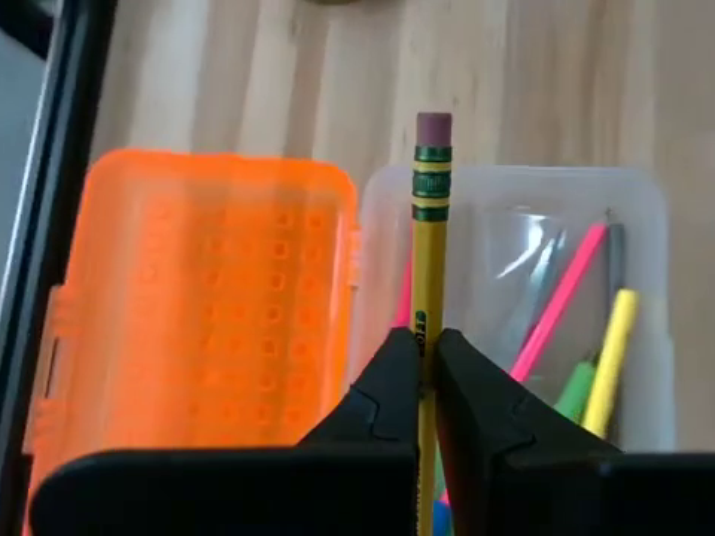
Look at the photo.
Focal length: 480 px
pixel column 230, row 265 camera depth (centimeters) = 25.7
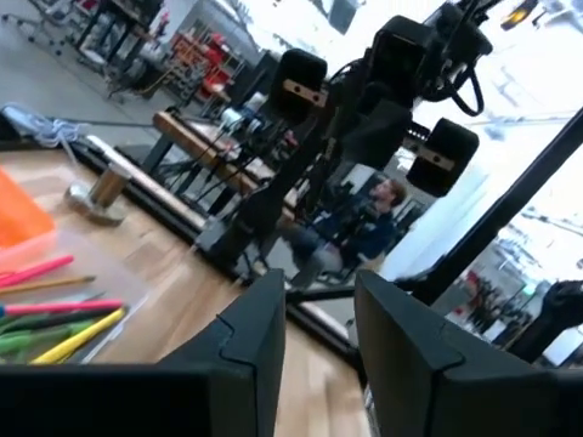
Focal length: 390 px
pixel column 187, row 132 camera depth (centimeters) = 180.1
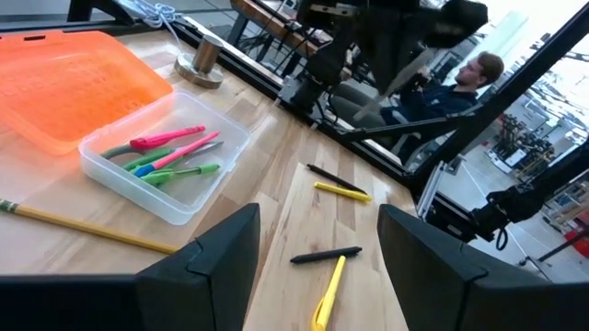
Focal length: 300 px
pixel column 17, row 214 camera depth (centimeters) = 24.2
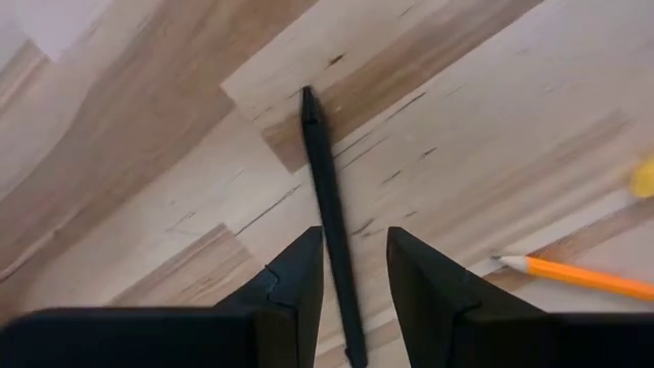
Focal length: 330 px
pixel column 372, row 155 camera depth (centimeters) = 13.2
